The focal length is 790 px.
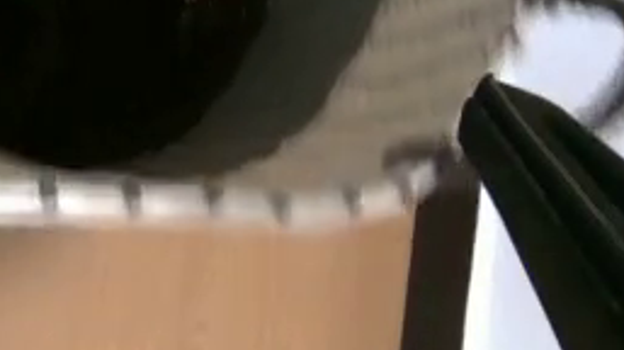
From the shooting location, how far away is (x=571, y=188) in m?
0.141

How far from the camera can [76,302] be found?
714 mm

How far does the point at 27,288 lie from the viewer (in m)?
0.685

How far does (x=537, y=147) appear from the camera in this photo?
152 mm
